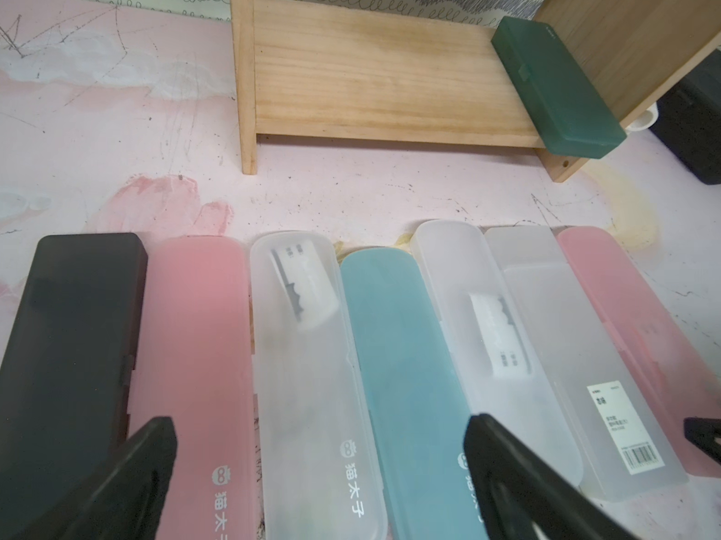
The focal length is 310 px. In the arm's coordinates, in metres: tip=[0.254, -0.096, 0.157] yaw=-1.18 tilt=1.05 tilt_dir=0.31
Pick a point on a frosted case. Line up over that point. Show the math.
Frosted case: at (321, 478)
Spot straight below the gripper: (292, 452)
Error right in the picture: about 0.019 m
Error up in the picture: about -0.013 m
Picture right, in the arm's axes = (cos(yaw), sin(yaw)) = (cos(-1.18), sin(-1.18)) = (0.381, -0.925)
Picture up, in the arm's axes = (-sin(yaw), cos(yaw)) = (0.925, 0.381)
Move = error right * picture right + error up * picture up = 0.019 * (0.381, -0.925) + (-0.013) * (0.925, 0.381) = (-0.005, -0.023) m
Goal = tip + move = (0.254, -0.096) + (-0.005, -0.023) = (0.249, -0.119) m
Length of the move = sqrt((-0.005)^2 + (-0.023)^2) = 0.024 m
Lined up before the move (within 0.02 m)? 0.024 >= 0.02, so no
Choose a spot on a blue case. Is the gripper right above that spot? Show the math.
Blue case: at (416, 402)
Spot straight below the gripper: (292, 452)
Error right in the picture: about 0.091 m
Error up in the picture: about 0.031 m
Picture right, in the arm's axes = (cos(yaw), sin(yaw)) = (cos(-1.18), sin(-1.18)) = (0.381, -0.925)
Picture up, in the arm's axes = (-sin(yaw), cos(yaw)) = (0.925, 0.381)
Move = error right * picture right + error up * picture up = 0.091 * (0.381, -0.925) + 0.031 * (0.925, 0.381) = (0.063, -0.072) m
Goal = tip + move = (0.254, -0.096) + (0.063, -0.072) = (0.317, -0.168) m
Length of the move = sqrt(0.063^2 + (-0.072)^2) = 0.096 m
Lined up (within 0.02 m)? 0.096 >= 0.02, so no
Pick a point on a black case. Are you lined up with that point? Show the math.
Black case: at (55, 424)
Spot straight below the gripper: (292, 452)
Error right in the picture: about -0.140 m
Error up in the picture: about 0.011 m
Picture right, in the arm's axes = (cos(yaw), sin(yaw)) = (cos(-1.18), sin(-1.18)) = (0.381, -0.925)
Picture up, in the arm's axes = (-sin(yaw), cos(yaw)) = (0.925, 0.381)
Move = error right * picture right + error up * picture up = -0.140 * (0.381, -0.925) + 0.011 * (0.925, 0.381) = (-0.043, 0.134) m
Goal = tip + move = (0.254, -0.096) + (-0.043, 0.134) = (0.211, 0.038) m
Length of the move = sqrt((-0.043)^2 + 0.134^2) = 0.141 m
Lined up (within 0.02 m)? 0.141 >= 0.02, so no
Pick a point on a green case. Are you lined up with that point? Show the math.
Green case: at (576, 122)
Spot straight below the gripper: (292, 452)
Error right in the picture: about 0.261 m
Error up in the picture: about 0.260 m
Picture right, in the arm's axes = (cos(yaw), sin(yaw)) = (cos(-1.18), sin(-1.18)) = (0.381, -0.925)
Picture up, in the arm's axes = (-sin(yaw), cos(yaw)) = (0.925, 0.381)
Move = error right * picture right + error up * picture up = 0.261 * (0.381, -0.925) + 0.260 * (0.925, 0.381) = (0.340, -0.142) m
Goal = tip + move = (0.254, -0.096) + (0.340, -0.142) = (0.594, -0.238) m
Length of the move = sqrt(0.340^2 + (-0.142)^2) = 0.368 m
Lined up (within 0.02 m)? 0.368 >= 0.02, so no
